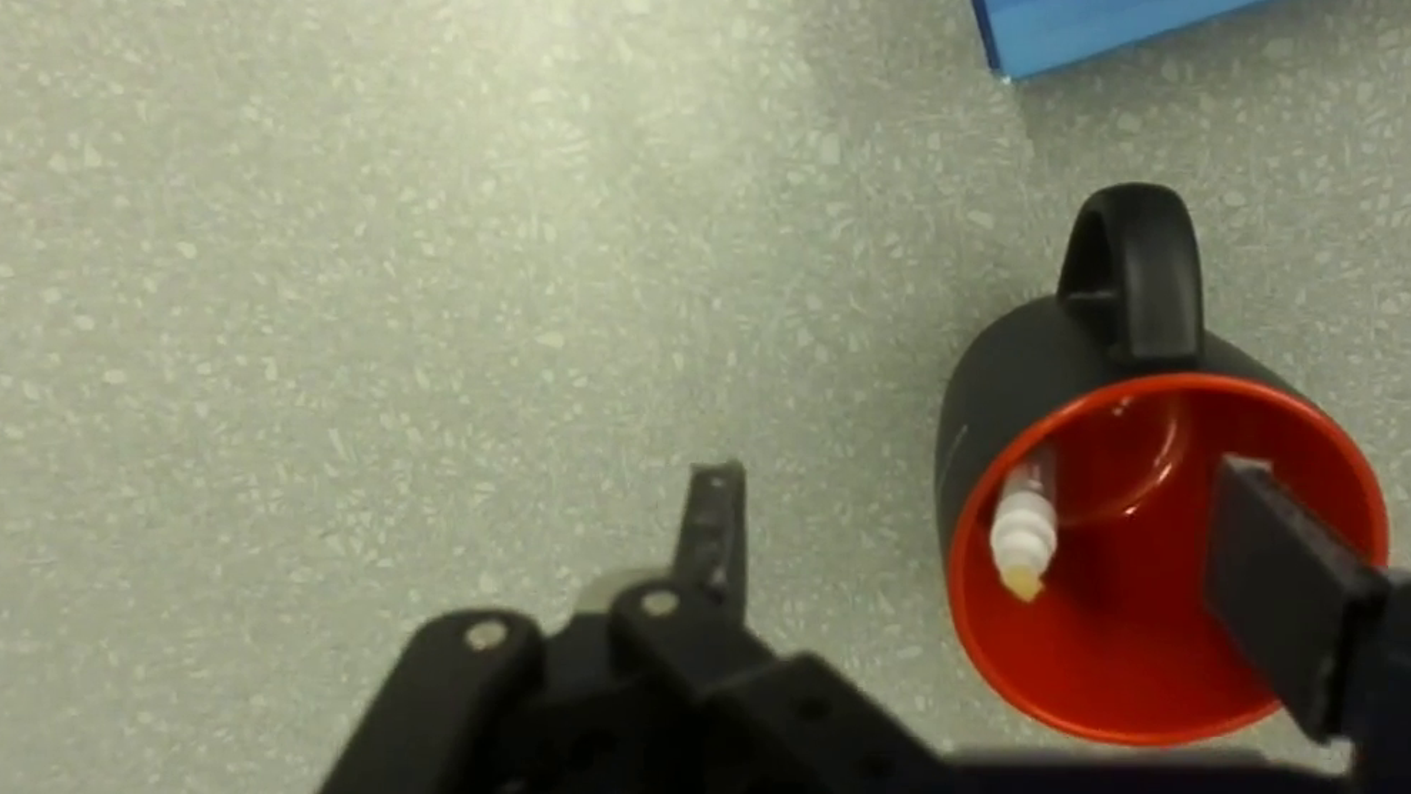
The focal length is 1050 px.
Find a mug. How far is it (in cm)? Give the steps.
Location: (1097, 384)
Opposite edges: (953, 617), (1284, 381)
Span in pixels = sqrt((1284 - 953)**2 + (617 - 381)**2) = 407 px
Real span ~ 8.0 cm
Depth = focal length * real span / span in pixels = 1050 * 8.0 / 407 = 20.6 cm
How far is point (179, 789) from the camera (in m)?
0.36
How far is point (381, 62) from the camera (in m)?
0.27
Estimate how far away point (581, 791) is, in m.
0.12
